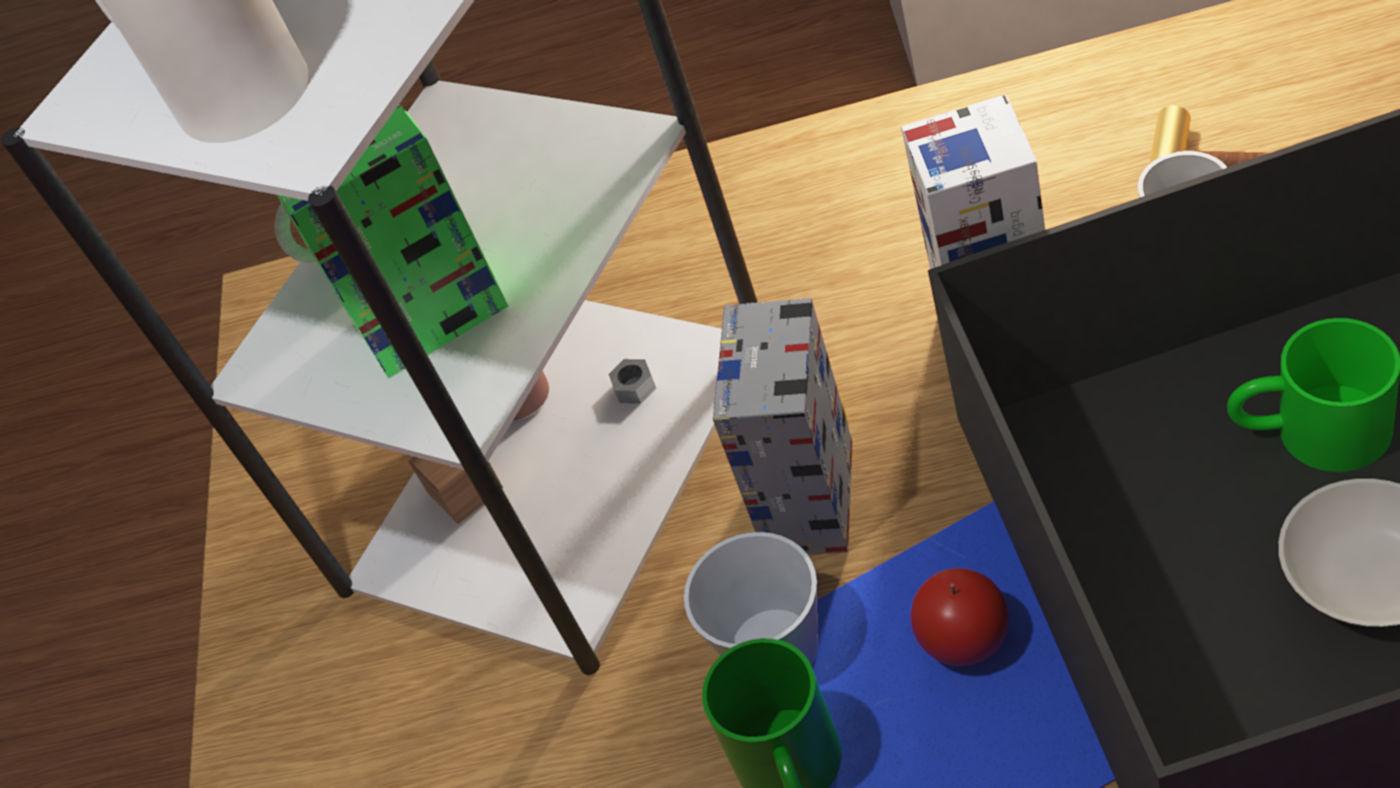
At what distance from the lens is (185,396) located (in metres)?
2.762

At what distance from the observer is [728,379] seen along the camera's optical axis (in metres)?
1.185

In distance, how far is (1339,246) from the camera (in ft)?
4.189

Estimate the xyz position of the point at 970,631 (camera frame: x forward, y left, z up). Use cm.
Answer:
(115.8, -17.7, -15.6)

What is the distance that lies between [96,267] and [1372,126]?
2.742ft

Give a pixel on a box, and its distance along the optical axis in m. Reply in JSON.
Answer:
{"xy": [784, 424], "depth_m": 1.165}

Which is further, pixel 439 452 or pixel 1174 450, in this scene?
pixel 1174 450

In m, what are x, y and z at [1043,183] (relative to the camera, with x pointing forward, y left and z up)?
(1.460, -0.284, 0.174)

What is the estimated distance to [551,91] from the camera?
9.874 ft

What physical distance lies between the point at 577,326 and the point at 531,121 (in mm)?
245

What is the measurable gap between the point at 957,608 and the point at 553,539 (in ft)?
1.105

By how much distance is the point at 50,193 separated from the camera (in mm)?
1024

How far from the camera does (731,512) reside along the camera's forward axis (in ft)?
4.359

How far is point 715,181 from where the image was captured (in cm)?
127.9

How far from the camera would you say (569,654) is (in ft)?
4.188

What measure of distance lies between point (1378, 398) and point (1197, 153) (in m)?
0.236

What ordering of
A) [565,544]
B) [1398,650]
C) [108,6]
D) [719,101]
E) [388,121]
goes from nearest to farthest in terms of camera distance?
[108,6], [388,121], [1398,650], [565,544], [719,101]

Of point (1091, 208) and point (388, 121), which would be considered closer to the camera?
point (388, 121)
